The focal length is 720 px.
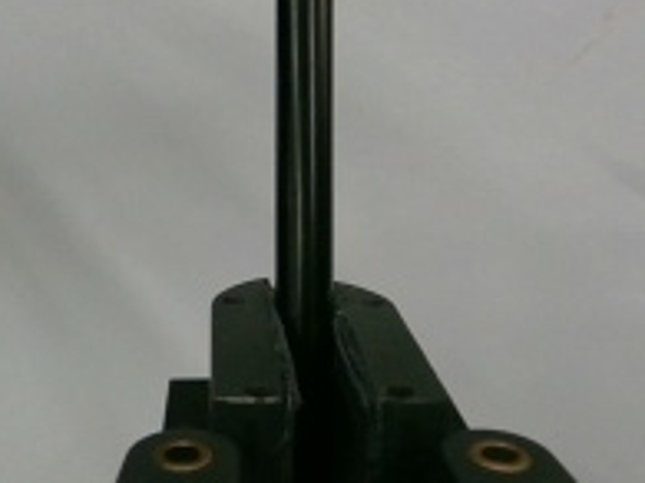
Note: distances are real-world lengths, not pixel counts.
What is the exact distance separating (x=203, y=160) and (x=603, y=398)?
0.150 m

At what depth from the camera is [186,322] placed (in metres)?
0.210

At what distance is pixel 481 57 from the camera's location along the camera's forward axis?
1.029 feet

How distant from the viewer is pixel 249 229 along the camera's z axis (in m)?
0.238

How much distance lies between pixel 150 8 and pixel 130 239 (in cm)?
13.9

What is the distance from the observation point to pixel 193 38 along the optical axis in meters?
0.309

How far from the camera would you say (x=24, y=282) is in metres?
0.214

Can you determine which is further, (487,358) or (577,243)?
(577,243)

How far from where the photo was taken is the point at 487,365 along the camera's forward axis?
0.690 ft

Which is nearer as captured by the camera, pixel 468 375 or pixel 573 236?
pixel 468 375

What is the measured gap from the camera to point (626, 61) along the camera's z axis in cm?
31.9

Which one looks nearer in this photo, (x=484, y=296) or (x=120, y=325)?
(x=120, y=325)

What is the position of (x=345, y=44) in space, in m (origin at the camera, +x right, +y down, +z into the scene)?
(0.009, -0.082, 0.313)

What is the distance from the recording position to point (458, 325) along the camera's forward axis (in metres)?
0.219

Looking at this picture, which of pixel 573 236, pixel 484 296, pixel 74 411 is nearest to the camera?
pixel 74 411

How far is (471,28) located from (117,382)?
22.2 cm

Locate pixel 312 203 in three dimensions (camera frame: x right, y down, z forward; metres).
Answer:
(-0.001, -0.004, 0.083)

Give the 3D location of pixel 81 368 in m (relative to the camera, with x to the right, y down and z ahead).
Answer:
(-0.069, 0.036, 0.196)

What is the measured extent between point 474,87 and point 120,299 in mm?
167

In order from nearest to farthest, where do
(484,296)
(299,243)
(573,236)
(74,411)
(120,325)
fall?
(299,243) → (74,411) → (120,325) → (484,296) → (573,236)

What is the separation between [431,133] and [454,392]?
110 millimetres

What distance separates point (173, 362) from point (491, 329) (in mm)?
94

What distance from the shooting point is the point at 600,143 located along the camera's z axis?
0.282 metres
